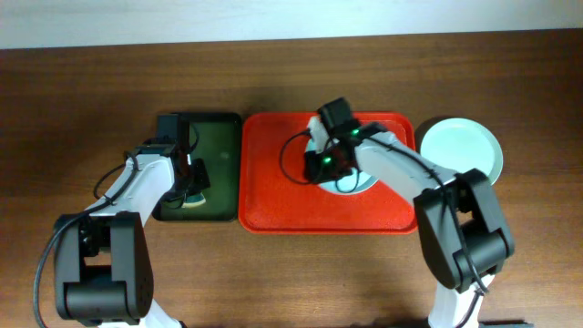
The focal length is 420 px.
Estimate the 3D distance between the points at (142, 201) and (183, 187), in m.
0.249
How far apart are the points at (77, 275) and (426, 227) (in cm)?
40.4
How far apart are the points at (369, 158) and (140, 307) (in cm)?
37.6
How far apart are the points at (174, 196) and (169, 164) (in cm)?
20.7
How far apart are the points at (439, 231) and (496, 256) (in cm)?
8.1
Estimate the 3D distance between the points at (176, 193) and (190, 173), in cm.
7.2
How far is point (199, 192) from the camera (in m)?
0.858
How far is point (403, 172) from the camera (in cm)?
56.2
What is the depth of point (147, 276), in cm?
49.7
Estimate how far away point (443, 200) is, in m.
0.488
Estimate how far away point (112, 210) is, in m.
0.493
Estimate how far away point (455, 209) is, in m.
0.535
